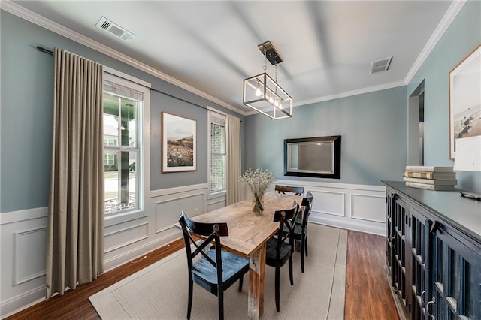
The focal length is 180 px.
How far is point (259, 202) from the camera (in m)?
2.236
